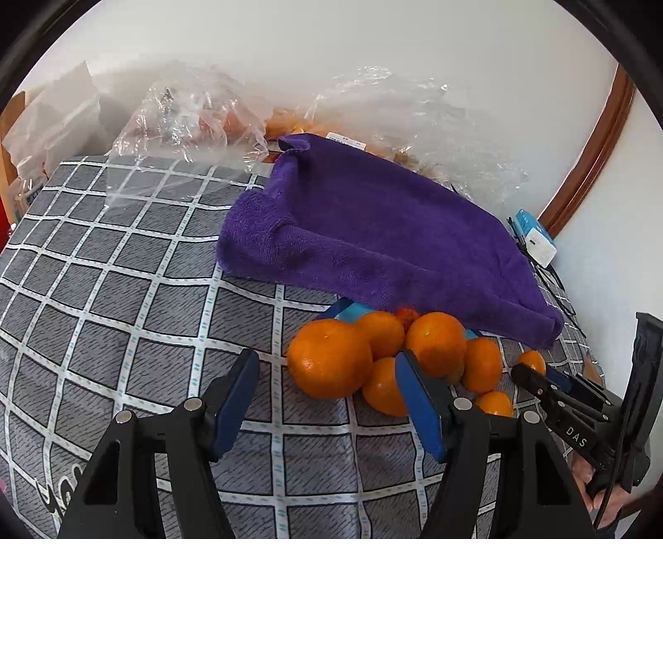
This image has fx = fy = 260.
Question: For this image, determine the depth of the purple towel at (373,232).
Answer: 9.2 inches.

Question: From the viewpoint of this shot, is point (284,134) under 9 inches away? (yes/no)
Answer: No.

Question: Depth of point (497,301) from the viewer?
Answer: 7.3 inches.

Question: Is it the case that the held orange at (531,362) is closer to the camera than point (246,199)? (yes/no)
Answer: No.

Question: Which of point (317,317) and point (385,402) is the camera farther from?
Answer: Point (317,317).

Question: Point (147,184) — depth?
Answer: 6.9 inches.

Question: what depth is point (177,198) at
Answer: 7.2 inches.

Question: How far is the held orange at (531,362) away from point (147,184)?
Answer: 15.2 inches.

